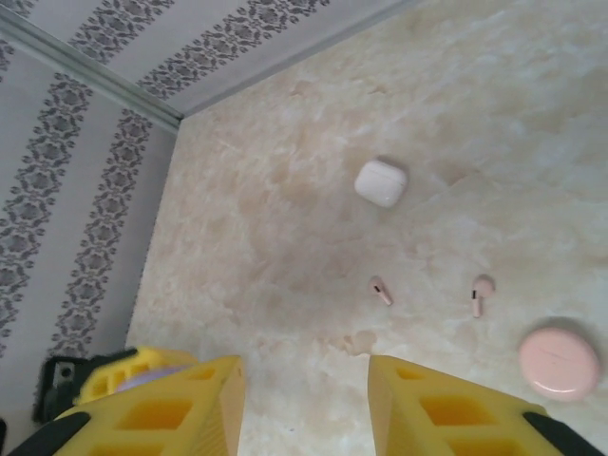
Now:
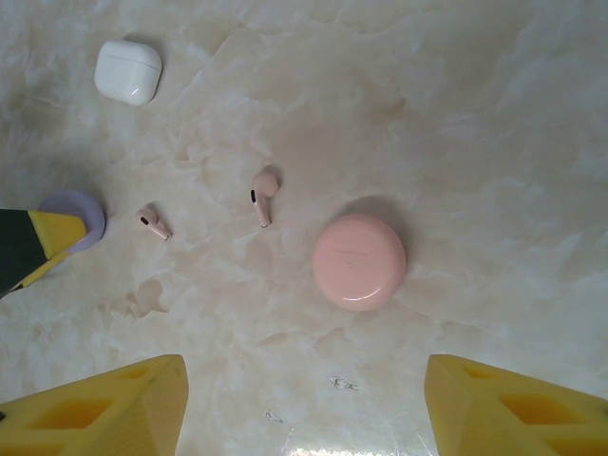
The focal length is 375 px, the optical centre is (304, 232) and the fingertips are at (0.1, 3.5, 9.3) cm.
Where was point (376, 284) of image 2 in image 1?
[575, 384]
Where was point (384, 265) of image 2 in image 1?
[583, 372]
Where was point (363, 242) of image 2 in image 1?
[567, 351]
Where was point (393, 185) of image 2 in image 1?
[593, 315]
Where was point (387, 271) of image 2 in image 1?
[585, 377]
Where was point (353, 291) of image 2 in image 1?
[554, 384]
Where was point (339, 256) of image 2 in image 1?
[545, 355]
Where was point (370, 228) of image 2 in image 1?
[573, 342]
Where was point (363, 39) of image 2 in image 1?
[581, 205]
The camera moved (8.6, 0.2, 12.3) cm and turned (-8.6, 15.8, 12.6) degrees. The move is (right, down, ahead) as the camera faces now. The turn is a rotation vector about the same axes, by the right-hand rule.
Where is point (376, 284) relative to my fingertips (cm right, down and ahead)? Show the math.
In image 1: (575, 384)
Lens distortion: small
Without the rotation = (575, 384) rotated by (8.6, -15.8, -12.6) degrees = (451, 265)
Shift in x = 451 - 376 = 75 px
Pixels from centre = 451 - 304 = 147 px
Depth = (focal length * move right - pixels from centre * move ahead) / shift = (375 * 8.6 - 147 * 12.3) / 75 = (3225 - 1808.1) / 75 = 1416.9 / 75 = 18.9 cm
Right of the camera = (x - centre x) * depth / focal length = (376 - 304) * 18.9 / 375 = 3.6 cm
Down from the camera = (y - centre y) * depth / focal length = (284 - 232) * 18.9 / 375 = 2.6 cm
Offset = (right, down, depth) - fingertips = (3.6, 2.6, 18.9) - (0.1, 3.5, 9.3) = (3.5, -0.9, 9.6) cm
Between the fingers? no
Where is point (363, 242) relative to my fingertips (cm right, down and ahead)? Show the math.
In image 1: (567, 351)
Lens distortion: small
Without the rotation = (567, 351) rotated by (8.6, -15.8, -12.6) degrees = (442, 240)
Shift in x = 442 - 363 = 79 px
Pixels from centre = 442 - 304 = 138 px
Depth = (focal length * move right - pixels from centre * move ahead) / shift = (375 * 8.6 - 138 * 12.3) / 79 = (3225 - 1697.4) / 79 = 1527.6 / 79 = 19.3 cm
Right of the camera = (x - centre x) * depth / focal length = (363 - 304) * 19.3 / 375 = 3.0 cm
Down from the camera = (y - centre y) * depth / focal length = (242 - 232) * 19.3 / 375 = 0.5 cm
Offset = (right, down, depth) - fingertips = (3.0, 0.5, 19.3) - (0.1, 3.5, 9.3) = (2.9, -3.0, 10.0) cm
Between the fingers? no
